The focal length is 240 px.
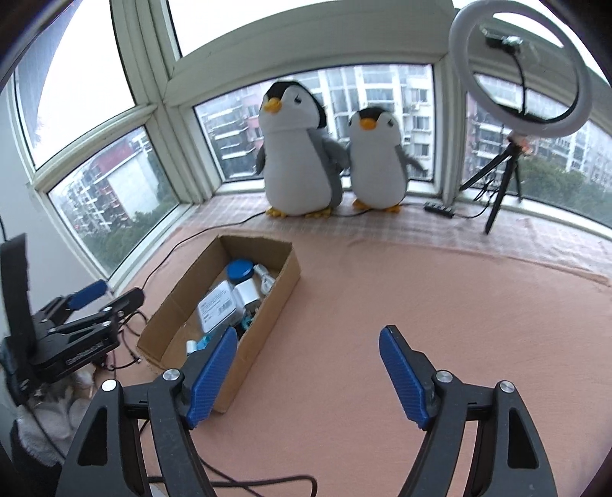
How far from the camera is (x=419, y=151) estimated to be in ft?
1.487

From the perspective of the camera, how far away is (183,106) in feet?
1.622

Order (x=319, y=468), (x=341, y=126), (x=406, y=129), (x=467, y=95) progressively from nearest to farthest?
(x=319, y=468) → (x=467, y=95) → (x=406, y=129) → (x=341, y=126)

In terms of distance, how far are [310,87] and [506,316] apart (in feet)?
1.898

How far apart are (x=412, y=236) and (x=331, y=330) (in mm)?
240

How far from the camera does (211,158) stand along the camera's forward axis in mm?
652

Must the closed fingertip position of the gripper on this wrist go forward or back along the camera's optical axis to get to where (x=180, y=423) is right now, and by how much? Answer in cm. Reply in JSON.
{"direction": "back", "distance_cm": 7.9}

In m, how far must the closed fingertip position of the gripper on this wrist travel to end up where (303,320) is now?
0.210

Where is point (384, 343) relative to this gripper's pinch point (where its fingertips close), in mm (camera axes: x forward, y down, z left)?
(-27, 0, -35)

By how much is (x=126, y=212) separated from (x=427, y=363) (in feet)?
2.418

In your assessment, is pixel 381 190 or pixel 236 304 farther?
pixel 381 190

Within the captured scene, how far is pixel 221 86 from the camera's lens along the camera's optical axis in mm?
433

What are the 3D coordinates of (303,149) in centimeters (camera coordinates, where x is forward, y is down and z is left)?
(41.4, -22.1, 0.7)

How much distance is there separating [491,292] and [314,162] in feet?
1.298

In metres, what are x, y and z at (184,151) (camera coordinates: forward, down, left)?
(0.589, -0.345, 0.373)

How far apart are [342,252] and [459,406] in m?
0.370

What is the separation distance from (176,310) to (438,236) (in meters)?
0.487

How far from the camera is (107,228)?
467mm

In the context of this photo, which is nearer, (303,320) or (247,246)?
(303,320)

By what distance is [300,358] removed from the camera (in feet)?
0.966

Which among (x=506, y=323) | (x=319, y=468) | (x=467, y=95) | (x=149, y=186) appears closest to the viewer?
(x=319, y=468)

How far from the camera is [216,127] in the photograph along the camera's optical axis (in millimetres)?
572

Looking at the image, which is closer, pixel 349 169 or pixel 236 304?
pixel 236 304

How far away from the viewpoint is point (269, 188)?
1.648 feet

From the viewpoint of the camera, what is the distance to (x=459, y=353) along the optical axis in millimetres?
245

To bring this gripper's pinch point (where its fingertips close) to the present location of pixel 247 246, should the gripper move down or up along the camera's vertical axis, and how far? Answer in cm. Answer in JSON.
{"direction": "up", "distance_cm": 6.9}

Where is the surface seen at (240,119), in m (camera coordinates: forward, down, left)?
(0.535, -0.396, 0.181)
